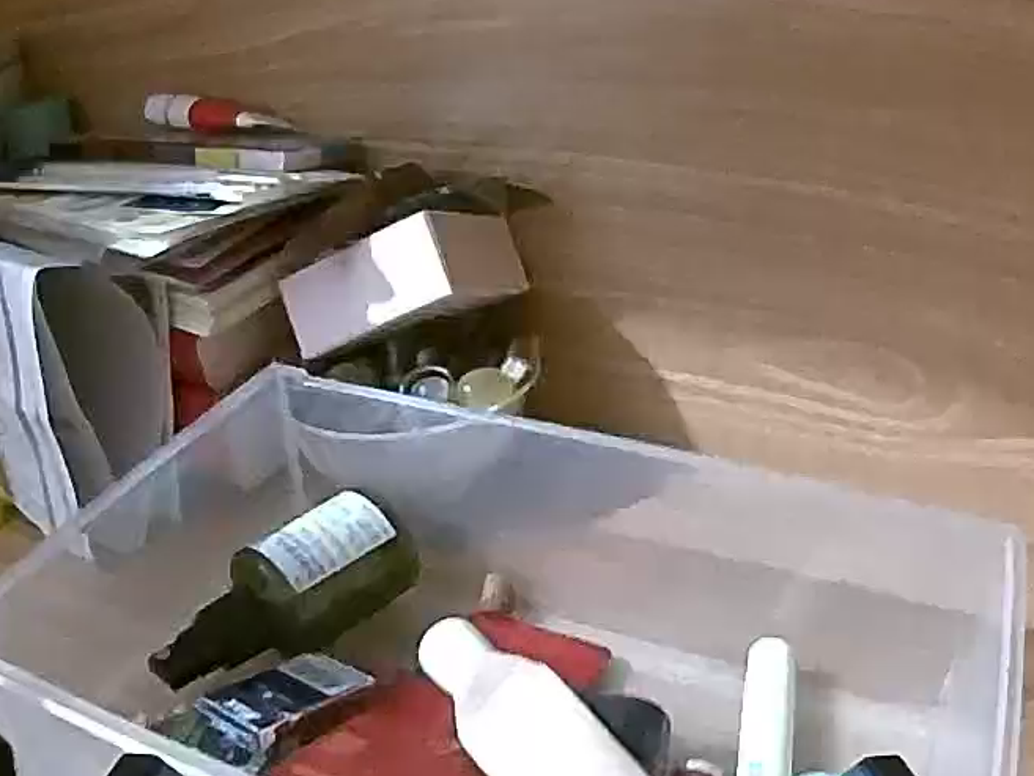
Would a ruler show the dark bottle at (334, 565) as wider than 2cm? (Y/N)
Y.
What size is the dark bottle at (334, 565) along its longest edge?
About 9.2cm.
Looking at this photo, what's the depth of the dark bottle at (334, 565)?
About 30.8cm.
